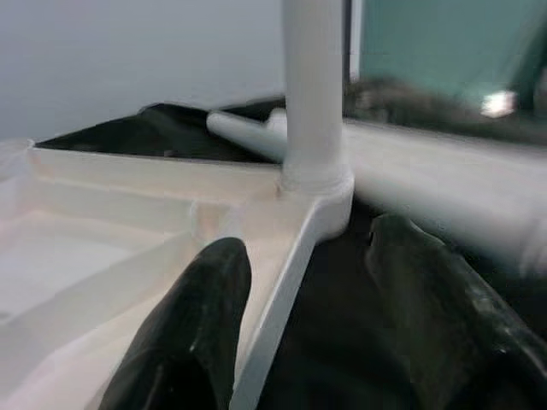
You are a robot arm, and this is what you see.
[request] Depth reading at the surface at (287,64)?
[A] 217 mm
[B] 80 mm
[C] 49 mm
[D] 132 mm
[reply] A
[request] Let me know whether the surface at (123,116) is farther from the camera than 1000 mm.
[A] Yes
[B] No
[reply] B
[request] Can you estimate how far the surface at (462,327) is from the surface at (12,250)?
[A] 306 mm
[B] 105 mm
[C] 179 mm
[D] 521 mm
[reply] A
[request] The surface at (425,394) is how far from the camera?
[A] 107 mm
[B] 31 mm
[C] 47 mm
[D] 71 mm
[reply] D
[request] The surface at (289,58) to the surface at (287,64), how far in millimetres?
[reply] 4 mm
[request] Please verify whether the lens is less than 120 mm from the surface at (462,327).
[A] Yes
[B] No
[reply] A
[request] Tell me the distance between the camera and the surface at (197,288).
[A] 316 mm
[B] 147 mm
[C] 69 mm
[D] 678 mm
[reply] C
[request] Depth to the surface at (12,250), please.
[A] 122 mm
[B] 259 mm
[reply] B
